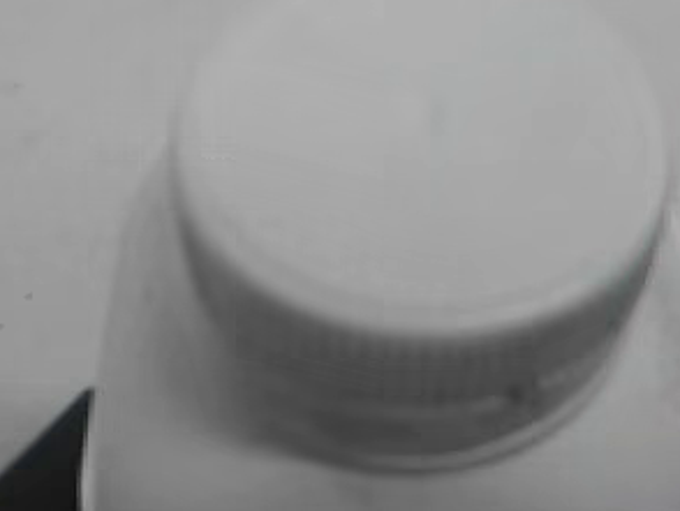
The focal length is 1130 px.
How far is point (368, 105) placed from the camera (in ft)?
0.294

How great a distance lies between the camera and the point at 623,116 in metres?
0.089

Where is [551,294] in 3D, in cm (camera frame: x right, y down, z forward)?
(1.5, 0.3, 8.2)

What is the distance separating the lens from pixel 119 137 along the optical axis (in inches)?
8.74

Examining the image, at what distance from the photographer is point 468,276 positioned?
0.270ft

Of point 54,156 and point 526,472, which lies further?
point 54,156

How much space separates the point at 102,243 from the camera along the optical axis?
0.683ft

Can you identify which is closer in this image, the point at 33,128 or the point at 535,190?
the point at 535,190

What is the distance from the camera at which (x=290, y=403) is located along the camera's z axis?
0.090m

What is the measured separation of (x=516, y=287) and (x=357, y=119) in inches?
0.74

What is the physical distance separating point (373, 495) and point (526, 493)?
0.040 ft

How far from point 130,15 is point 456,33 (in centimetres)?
16.0

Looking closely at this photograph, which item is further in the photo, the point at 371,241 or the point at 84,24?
the point at 84,24

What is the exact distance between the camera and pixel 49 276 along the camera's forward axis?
0.672 ft

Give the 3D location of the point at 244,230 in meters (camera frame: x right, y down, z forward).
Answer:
(-0.007, -0.002, 0.084)

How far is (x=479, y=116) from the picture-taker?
8.9 cm
